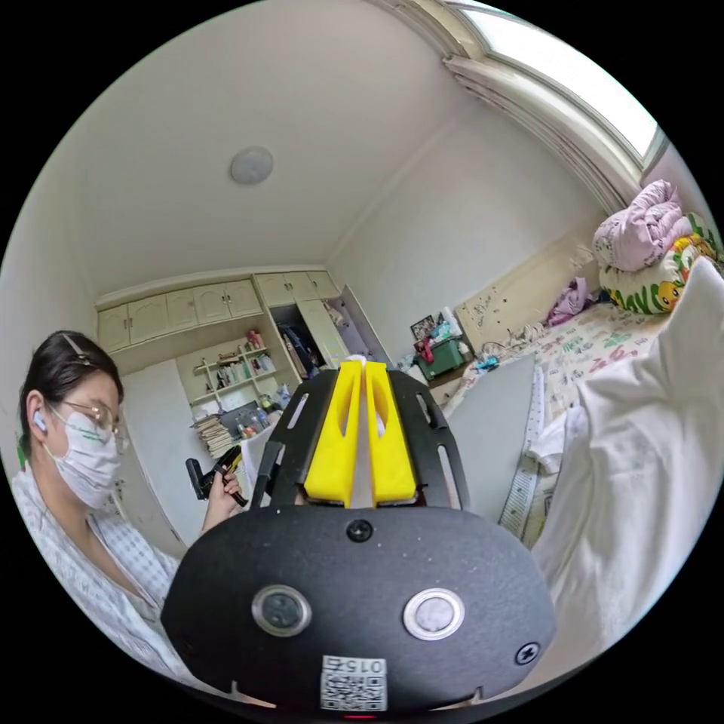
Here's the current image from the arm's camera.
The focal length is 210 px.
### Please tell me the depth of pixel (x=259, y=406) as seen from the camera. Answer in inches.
121.8 inches

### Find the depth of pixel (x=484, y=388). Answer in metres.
1.449 metres

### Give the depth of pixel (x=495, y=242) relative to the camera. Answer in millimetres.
2031 millimetres

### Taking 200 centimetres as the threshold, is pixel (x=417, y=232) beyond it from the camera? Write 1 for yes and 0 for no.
1

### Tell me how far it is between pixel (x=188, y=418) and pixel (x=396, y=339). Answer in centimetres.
354.6 centimetres

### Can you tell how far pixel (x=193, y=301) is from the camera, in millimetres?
2475 millimetres

